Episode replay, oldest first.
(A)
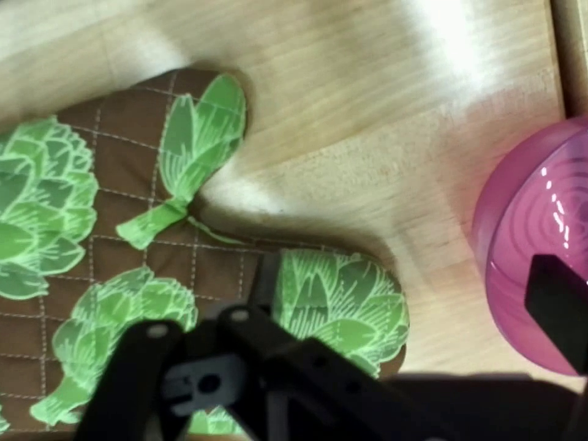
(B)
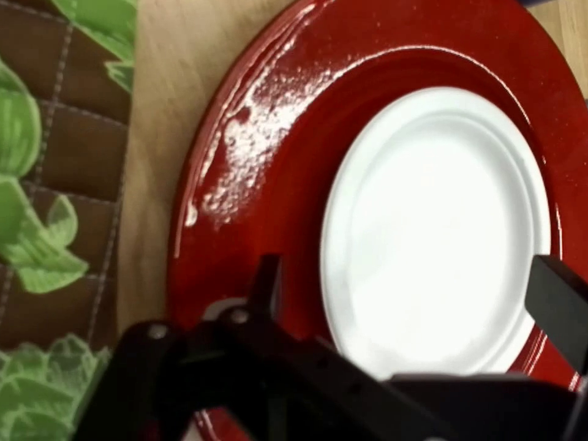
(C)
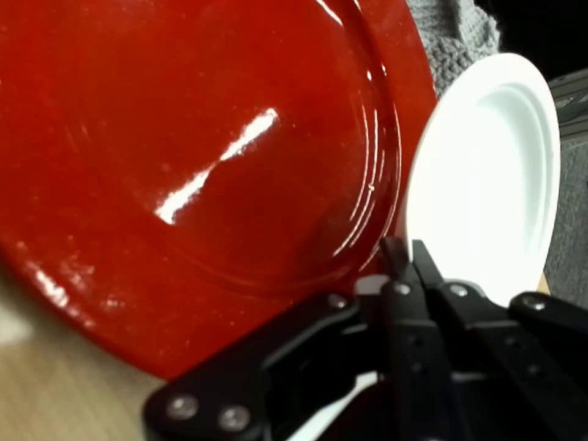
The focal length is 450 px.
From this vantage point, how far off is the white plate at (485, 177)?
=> 214 mm.
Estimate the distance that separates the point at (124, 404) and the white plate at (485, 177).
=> 182 mm.
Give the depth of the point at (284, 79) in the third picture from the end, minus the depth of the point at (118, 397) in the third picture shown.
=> 35 mm.
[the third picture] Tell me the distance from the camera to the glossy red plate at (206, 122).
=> 193 mm.
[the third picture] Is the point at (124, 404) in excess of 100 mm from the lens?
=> Yes.
